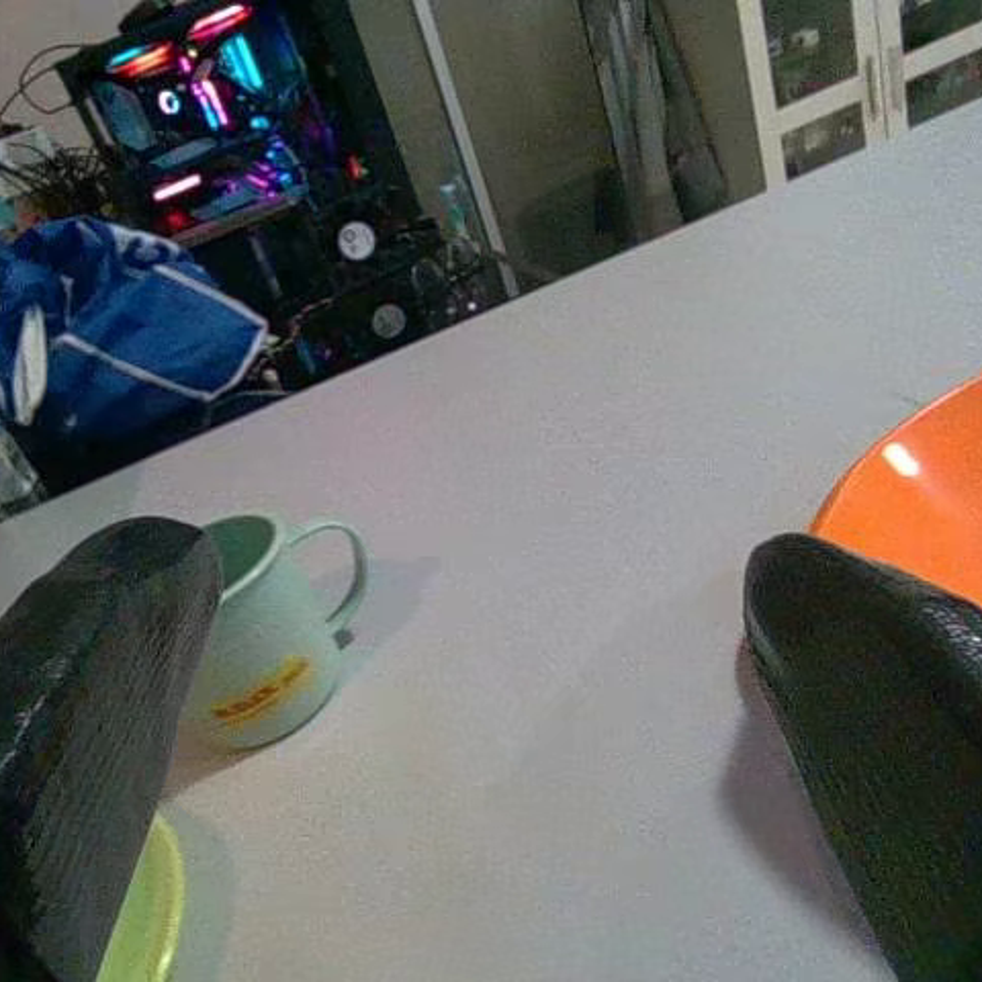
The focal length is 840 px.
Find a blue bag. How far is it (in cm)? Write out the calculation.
Position in the image: (113, 338)
Edges: (120, 228), (128, 435)
Size in the image = sqrt((128 - 120)**2 + (435 - 228)**2) = 207 px
Real size ~ 22.2 cm
Depth = focal length * real size / size in the image = 840 * 22.2 / 207 = 90.1 cm
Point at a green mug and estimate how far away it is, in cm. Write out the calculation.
Position in the image: (269, 670)
Edges: (264, 743), (288, 532)
Size in the image = sqrt((288 - 264)**2 + (743 - 532)**2) = 212 px
Real size ~ 9.1 cm
Depth = focal length * real size / size in the image = 840 * 9.1 / 212 = 36.1 cm
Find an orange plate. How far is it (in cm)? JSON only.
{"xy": [954, 500], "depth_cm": 28.6}
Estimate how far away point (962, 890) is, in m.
0.07
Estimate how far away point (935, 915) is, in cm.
6.9
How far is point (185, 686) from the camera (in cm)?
9.5
